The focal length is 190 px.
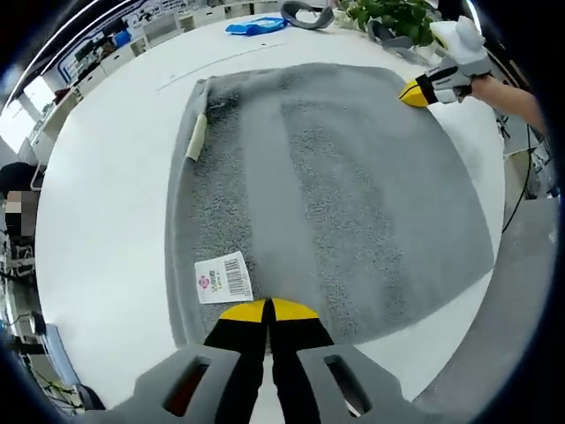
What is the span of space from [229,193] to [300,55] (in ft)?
1.04

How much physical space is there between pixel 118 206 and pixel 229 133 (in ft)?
0.48

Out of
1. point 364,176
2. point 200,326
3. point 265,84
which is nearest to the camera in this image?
point 200,326

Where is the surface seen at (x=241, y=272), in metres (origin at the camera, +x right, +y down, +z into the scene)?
(-0.021, 0.035, 0.110)

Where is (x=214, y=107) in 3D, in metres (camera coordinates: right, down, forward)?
(-0.062, -0.108, 0.158)

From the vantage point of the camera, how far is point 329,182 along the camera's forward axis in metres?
0.13

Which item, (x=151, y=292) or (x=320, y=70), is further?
(x=320, y=70)

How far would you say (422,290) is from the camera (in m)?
0.10

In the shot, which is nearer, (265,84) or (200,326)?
(200,326)

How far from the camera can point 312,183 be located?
0.426 feet

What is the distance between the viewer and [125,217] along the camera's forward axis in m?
0.15

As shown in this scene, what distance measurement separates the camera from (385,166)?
0.13 meters

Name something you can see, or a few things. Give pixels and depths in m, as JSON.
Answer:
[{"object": "white desk", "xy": [116, 203], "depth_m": 0.152}]

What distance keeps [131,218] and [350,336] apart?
0.699ft

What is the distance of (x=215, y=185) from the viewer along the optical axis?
0.438 feet

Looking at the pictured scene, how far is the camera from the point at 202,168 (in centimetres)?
13.9

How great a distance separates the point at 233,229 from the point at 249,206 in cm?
1.9

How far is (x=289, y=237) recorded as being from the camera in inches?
4.71
